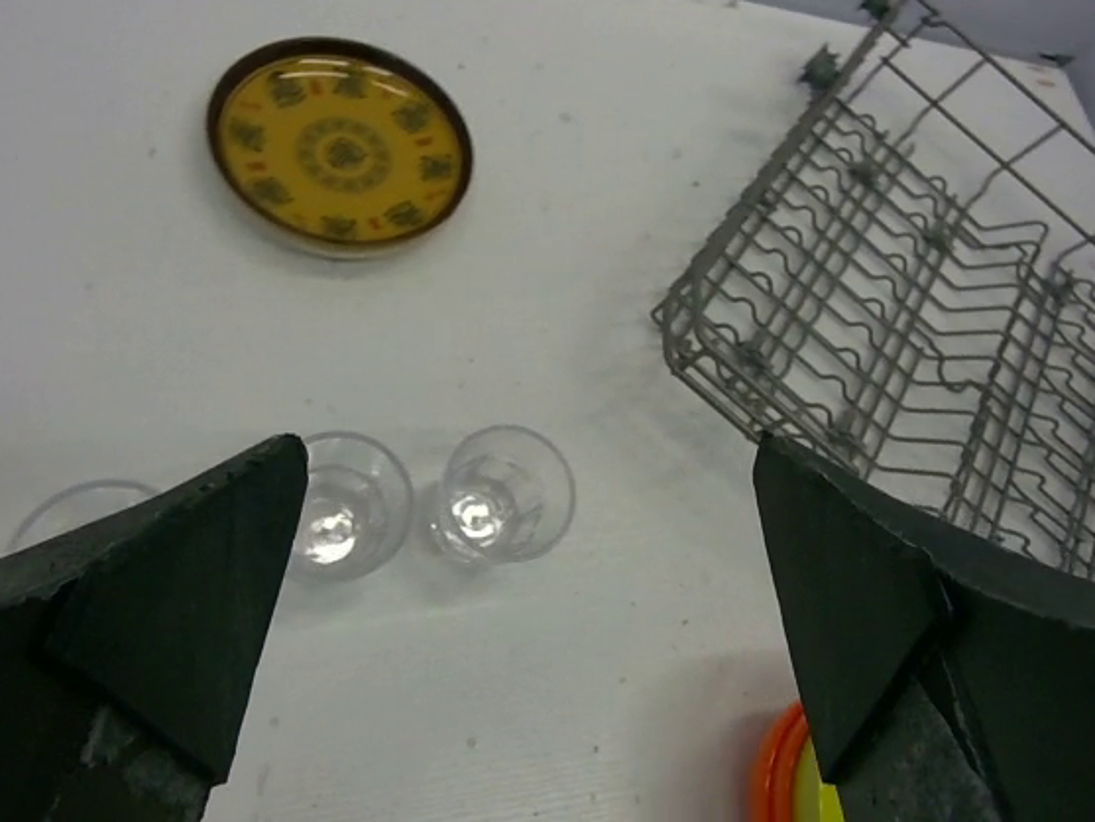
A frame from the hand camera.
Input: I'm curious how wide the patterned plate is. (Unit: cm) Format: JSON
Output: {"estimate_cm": 14.9}
